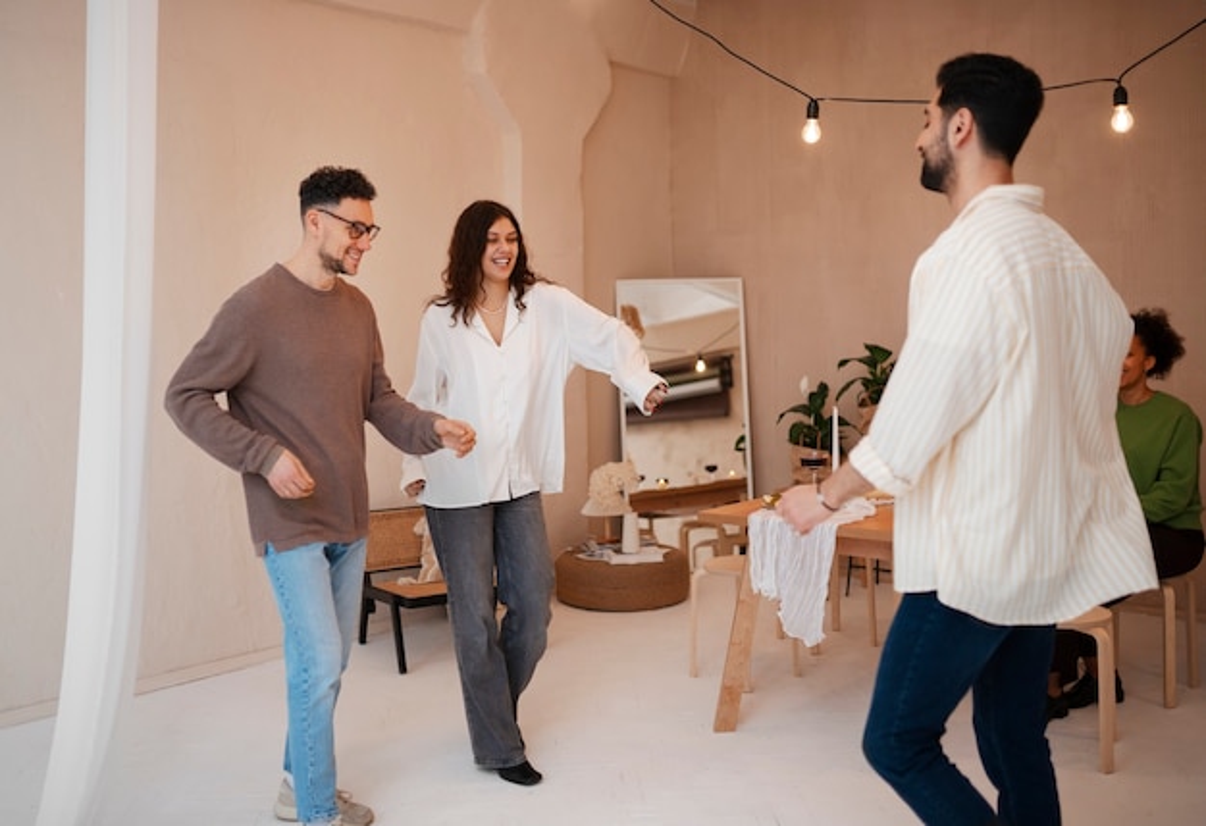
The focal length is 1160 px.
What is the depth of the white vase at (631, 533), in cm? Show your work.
Edge pixels: (630, 512), (630, 554)
True span ≈ 22.0 cm
Span in pixels = 554 − 512 = 42 px
Depth = focal length × true span ÷ span in pixels = 1160 × 22.0 ÷ 42 = 607.6 cm
